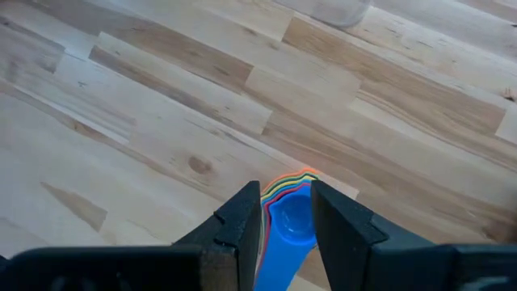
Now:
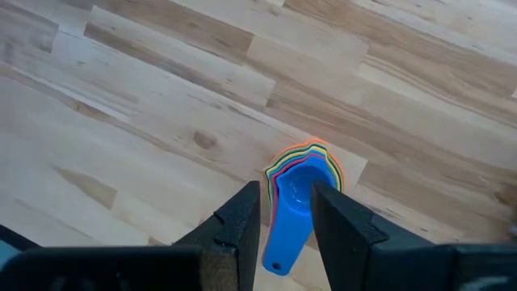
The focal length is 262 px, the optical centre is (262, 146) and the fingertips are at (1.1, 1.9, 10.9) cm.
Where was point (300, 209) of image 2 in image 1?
[292, 239]
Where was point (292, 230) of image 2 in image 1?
[283, 259]
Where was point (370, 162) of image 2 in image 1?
[361, 192]
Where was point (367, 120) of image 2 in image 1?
[360, 152]
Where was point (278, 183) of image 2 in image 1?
[271, 211]
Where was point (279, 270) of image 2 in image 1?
out of view
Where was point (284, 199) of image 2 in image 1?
[276, 227]
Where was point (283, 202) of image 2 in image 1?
[276, 231]
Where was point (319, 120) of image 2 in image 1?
[313, 150]
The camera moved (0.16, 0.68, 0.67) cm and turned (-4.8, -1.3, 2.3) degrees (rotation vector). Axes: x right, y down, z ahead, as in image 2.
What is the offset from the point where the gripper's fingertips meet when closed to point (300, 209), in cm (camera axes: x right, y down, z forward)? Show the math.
Same point in image 1: (292, 239)
Lens distortion: small
With the camera's turn undone = (292, 239) rotated by (4.8, 1.3, -2.3) degrees = (300, 214)
Disparity in y = 214 - 209 = 5 px, too small to triangulate
Depth ≈ 26.8 cm
Right of the camera = (x - centre x) * depth / focal length = (300 - 262) * 26.8 / 262 = 3.9 cm
Down from the camera = (y - centre y) * depth / focal length = (209 - 146) * 26.8 / 262 = 6.4 cm
From the fingertips = (right, down, depth) - fingertips = (3.9, 6.4, 26.8) - (1.1, 1.9, 10.9) = (2.8, 4.5, 15.9) cm
Between the fingers? no
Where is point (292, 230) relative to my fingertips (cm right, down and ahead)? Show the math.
Same point in image 1: (283, 259)
Lens distortion: small
With the camera's turn undone = (283, 259) rotated by (4.8, 1.3, -2.3) degrees = (292, 233)
Disparity in y = 233 - 230 = 3 px, too small to triangulate
Depth ≈ 26.8 cm
Right of the camera = (x - centre x) * depth / focal length = (292 - 262) * 26.8 / 262 = 3.1 cm
Down from the camera = (y - centre y) * depth / focal length = (230 - 146) * 26.8 / 262 = 8.6 cm
From the fingertips = (right, down, depth) - fingertips = (3.1, 8.6, 26.8) - (1.1, 1.9, 10.9) = (2.0, 6.7, 15.9) cm
Between the fingers? no
